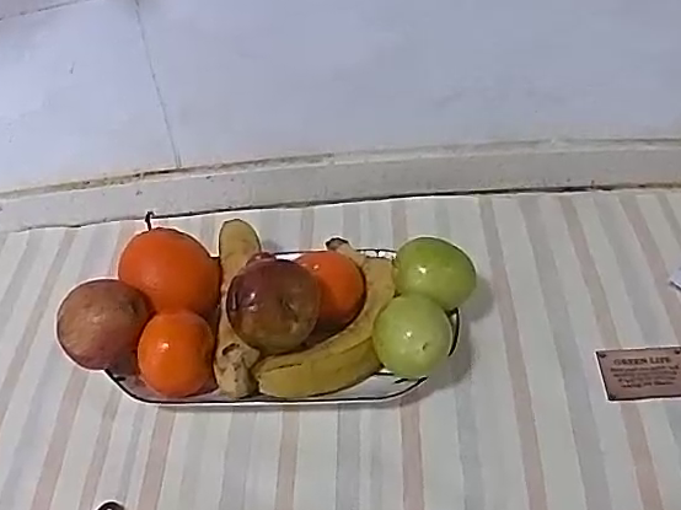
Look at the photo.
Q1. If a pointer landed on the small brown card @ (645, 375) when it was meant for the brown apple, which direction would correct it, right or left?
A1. left

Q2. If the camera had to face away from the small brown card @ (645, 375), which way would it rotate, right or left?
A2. left

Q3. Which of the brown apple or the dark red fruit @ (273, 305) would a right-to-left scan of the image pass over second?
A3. the brown apple

